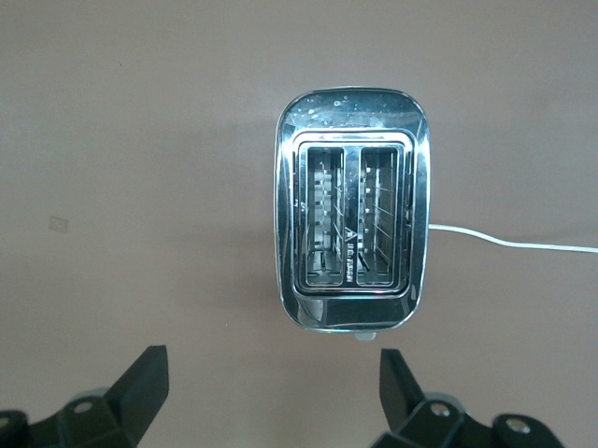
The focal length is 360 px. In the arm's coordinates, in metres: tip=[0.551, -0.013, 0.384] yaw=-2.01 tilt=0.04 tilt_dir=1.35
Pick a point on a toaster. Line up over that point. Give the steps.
Toaster: at (349, 210)
Where the gripper would land: (296, 258)
Error right in the picture ~ 0.054 m
Error up in the picture ~ 0.049 m
Picture right, in the arm's axes = (cos(yaw), sin(yaw)) = (cos(-2.01), sin(-2.01)) = (-0.425, -0.905)
Picture up, in the arm's axes = (-sin(yaw), cos(yaw)) = (0.905, -0.425)
Move = error right * picture right + error up * picture up = 0.054 * (-0.425, -0.905) + 0.049 * (0.905, -0.425) = (0.021, -0.070) m
New position = tip + move = (0.551, -0.013) + (0.021, -0.070) = (0.572, -0.083) m
Distance to move = sqrt(0.021**2 + (-0.070)**2) = 0.073 m
Lined up to begin with (within 0.02 m)? 0.073 >= 0.02, so no
